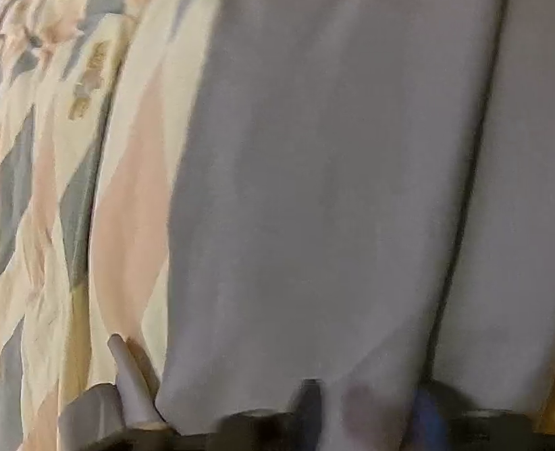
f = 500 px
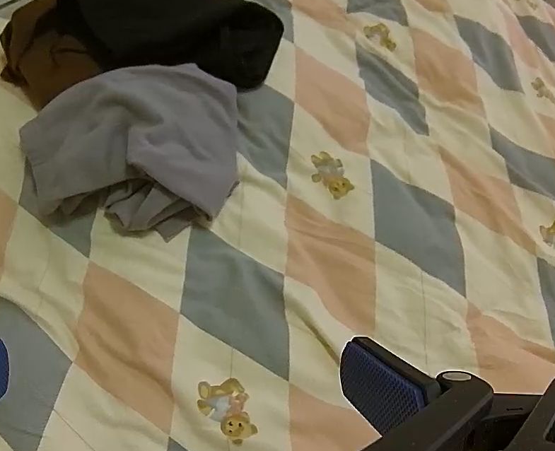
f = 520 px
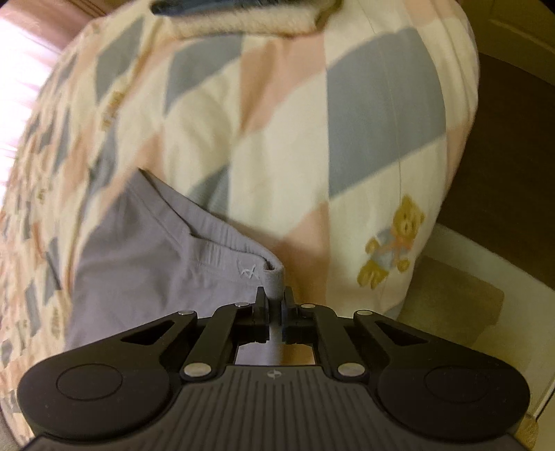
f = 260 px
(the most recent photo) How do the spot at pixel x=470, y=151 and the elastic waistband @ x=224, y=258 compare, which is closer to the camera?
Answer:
the elastic waistband @ x=224, y=258
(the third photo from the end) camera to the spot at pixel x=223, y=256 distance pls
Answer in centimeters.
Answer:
18.3 cm
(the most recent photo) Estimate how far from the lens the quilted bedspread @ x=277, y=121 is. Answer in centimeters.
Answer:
25.2 cm
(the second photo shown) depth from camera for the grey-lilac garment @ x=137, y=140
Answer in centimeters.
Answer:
58.6 cm
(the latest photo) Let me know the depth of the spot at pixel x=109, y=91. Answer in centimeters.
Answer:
38.6 cm
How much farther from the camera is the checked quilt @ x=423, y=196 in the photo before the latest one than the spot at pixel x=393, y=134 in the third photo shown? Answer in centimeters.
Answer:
51.1 cm
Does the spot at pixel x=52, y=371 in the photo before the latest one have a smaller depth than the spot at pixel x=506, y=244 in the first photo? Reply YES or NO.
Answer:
NO
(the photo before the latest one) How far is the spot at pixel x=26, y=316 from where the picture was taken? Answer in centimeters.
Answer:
54.5 cm
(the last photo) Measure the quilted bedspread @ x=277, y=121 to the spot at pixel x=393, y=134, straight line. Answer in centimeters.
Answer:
11.9 cm
